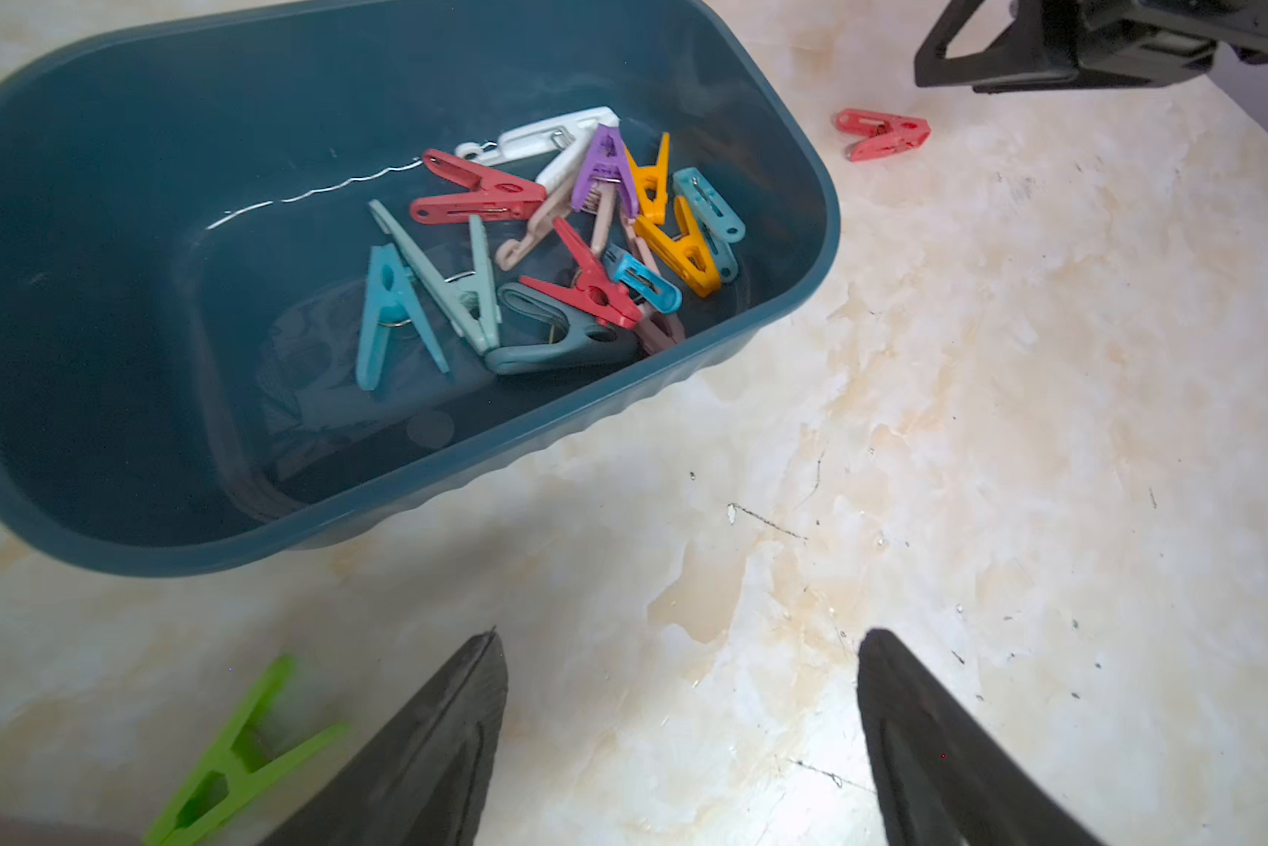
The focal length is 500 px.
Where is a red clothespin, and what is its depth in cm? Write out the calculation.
Position in the image: (883, 132)
Endpoints: (850, 134), (930, 134)
Size in the image = 930 - 850 = 80 px
Actual size: about 4.5 cm
Depth = focal length * actual size / size in the image = 500 * 4.5 / 80 = 28.1 cm
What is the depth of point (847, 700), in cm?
18.4
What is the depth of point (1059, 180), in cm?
31.8
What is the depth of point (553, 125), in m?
0.24
